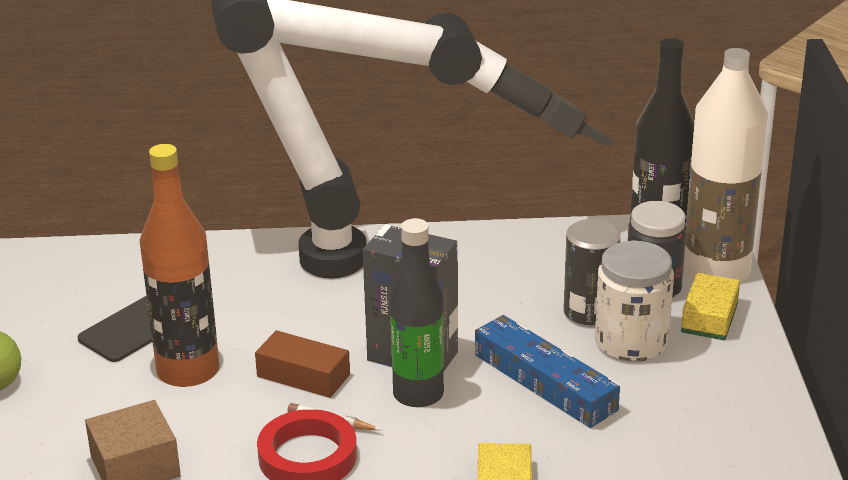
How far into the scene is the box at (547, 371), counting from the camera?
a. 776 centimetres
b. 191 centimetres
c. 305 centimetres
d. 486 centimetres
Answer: b. 191 centimetres
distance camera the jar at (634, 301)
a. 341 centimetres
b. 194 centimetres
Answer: b. 194 centimetres
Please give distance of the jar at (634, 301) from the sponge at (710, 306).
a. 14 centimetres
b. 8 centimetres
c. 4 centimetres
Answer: a. 14 centimetres
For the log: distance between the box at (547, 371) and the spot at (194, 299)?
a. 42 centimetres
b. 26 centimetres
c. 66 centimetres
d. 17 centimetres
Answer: a. 42 centimetres
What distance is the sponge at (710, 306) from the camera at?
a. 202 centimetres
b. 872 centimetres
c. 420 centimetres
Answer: a. 202 centimetres
